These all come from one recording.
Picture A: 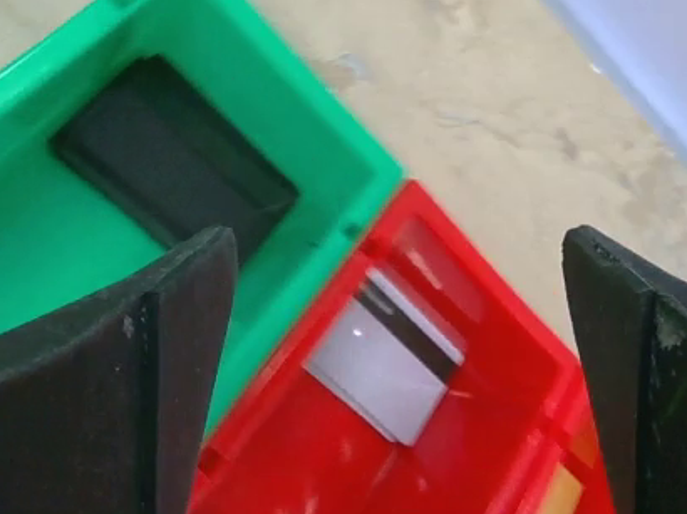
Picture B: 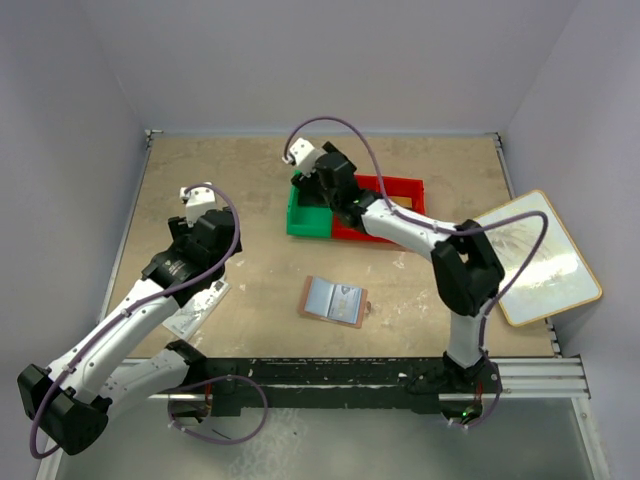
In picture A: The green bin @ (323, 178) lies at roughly 27.8 cm from the camera.
